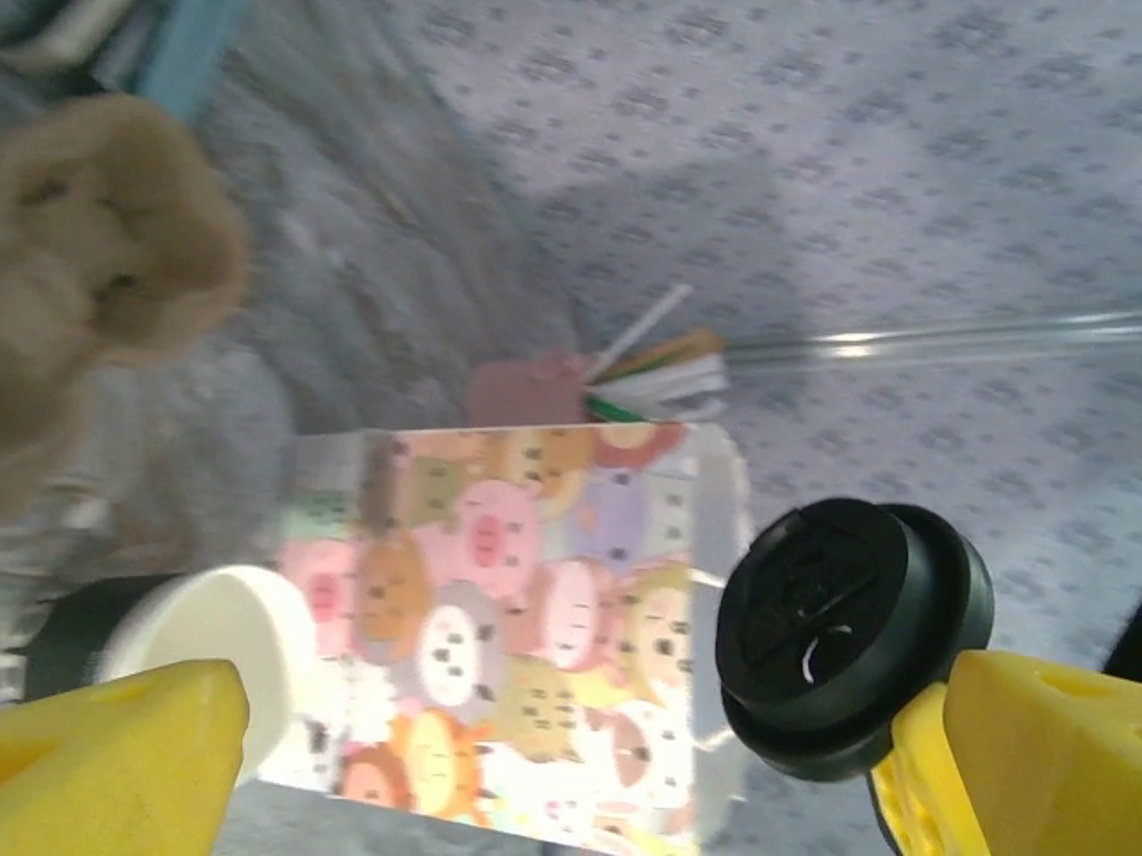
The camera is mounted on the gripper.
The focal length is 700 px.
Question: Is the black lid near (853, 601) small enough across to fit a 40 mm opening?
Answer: No.

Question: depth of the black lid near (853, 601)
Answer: About 18.9 cm.

